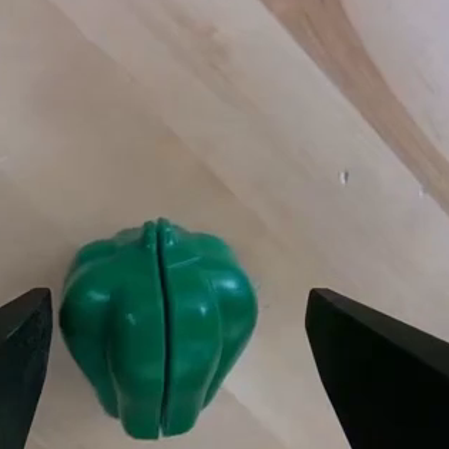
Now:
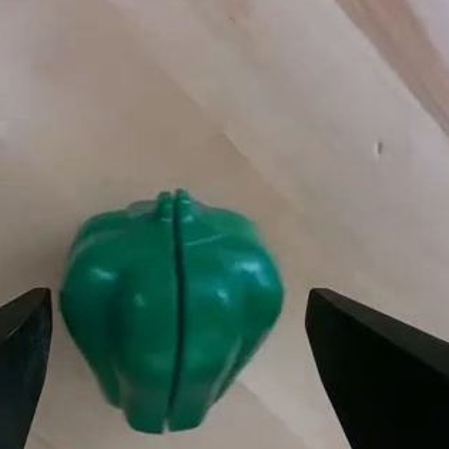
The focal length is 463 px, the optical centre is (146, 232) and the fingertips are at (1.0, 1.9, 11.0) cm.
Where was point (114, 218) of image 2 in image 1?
[105, 247]
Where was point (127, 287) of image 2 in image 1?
[119, 307]
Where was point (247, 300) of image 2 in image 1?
[225, 313]
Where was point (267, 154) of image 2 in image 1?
[244, 183]
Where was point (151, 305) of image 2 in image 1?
[141, 322]
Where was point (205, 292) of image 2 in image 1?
[188, 307]
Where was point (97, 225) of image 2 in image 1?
[90, 254]
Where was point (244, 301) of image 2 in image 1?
[222, 315]
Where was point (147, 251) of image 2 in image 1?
[135, 274]
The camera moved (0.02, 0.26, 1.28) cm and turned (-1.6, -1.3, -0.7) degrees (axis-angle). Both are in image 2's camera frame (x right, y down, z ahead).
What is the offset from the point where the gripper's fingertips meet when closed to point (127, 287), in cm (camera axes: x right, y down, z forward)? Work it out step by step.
In image 1: (119, 307)
Lens distortion: small
Corrected for the turn = (119, 307) rotated by (1.6, 1.3, 0.7) degrees = (129, 293)
Disparity in y = 293 − 287 = 6 px, too small to triangulate
Estimated depth ≈ 9.3 cm
Right of the camera = (x − centre x) × depth ÷ focal length = (127 − 146) × 9.3 ÷ 463 = -0.4 cm
Down from the camera = (y − centre y) × depth ÷ focal length = (287 − 232) × 9.3 ÷ 463 = 1.1 cm
From the fingertips = (right, down, depth) − fingertips = (-0.4, 1.1, 9.3) − (1.0, 1.9, 11.0) = (-1.4, -0.8, -1.7) cm
Between the fingers? maybe
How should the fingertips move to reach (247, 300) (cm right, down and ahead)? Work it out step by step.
In image 1: (225, 313)
Lens distortion: small
Corrected for the turn = (225, 313) rotated by (1.6, 1.3, 0.7) degrees = (235, 301)
Disparity in x = 235 − 247 = -12 px
Pixels from centre = 235 − 146 = 89 px
Depth = (focal length × move right − pixels from centre × move ahead) ÷ disparity = (463 × 0.02 − 89 × 1.28) ÷ (-12) = (9.26 − 113.92) ÷ (-12) = -104.66 ÷ (-12) = 8.7 cm
Right of the camera = (x − centre x) × depth ÷ focal length = (247 − 146) × 8.7 ÷ 463 = 1.9 cm
Down from the camera = (y − centre y) × depth ÷ focal length = (300 − 232) × 8.7 ÷ 463 = 1.3 cm
From the fingertips = (right, down, depth) − fingertips = (1.9, 1.3, 8.7) − (1.0, 1.9, 11.0) = (0.9, -0.6, -2.3) cm
Between the fingers? maybe
